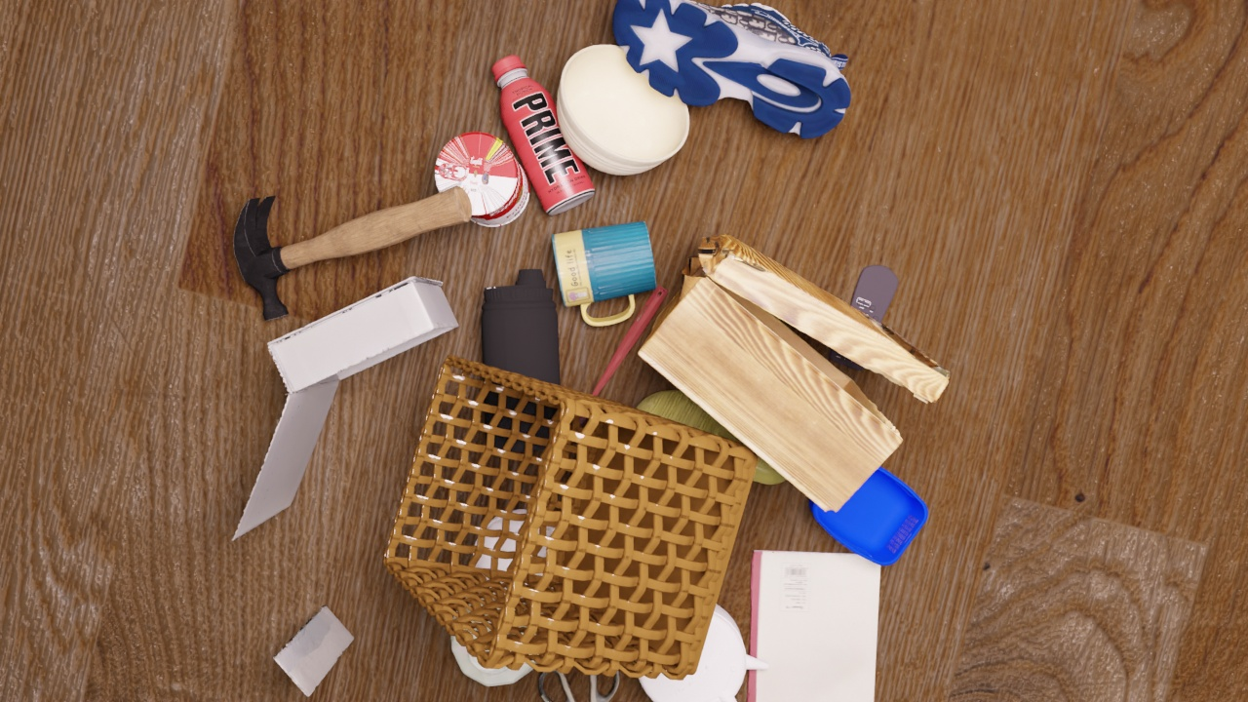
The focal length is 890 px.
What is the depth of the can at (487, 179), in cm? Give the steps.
Edges: (434, 179), (526, 179)
True size across the line of sight ≈ 10.1 cm
Apparent size = 526 − 434 = 92 px
Distance from the camera = focal length × true size ÷ apparent size = 890 × 10.1 ÷ 92 = 97.7 cm
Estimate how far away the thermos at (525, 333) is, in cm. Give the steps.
Edges: (523, 269), (523, 375)
True size across the line of sight ≈ 12.0 cm
Apparent size = 375 − 269 = 106 px
Distance from the camera = focal length × true size ÷ apparent size = 890 × 12.0 ÷ 106 = 100.8 cm
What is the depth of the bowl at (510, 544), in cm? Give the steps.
Edges: (475, 566), (554, 527)
True size across the line of sight ≈ 10.2 cm
Apparent size = √((554 − 475)² + (566 − 527)²) = 88 px
Distance from the camera = focal length × true size ÷ apparent size = 890 × 10.2 ÷ 88 = 103.2 cm
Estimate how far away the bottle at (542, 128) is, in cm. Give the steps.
Edges: (501, 58), (573, 208)
True size across the line of sight ≈ 18.7 cm
Apparent size = √((573 − 501)² + (208 − 58)²) = 166 px
Distance from the camera = focal length × true size ÷ apparent size = 890 × 18.7 ÷ 166 = 100.3 cm
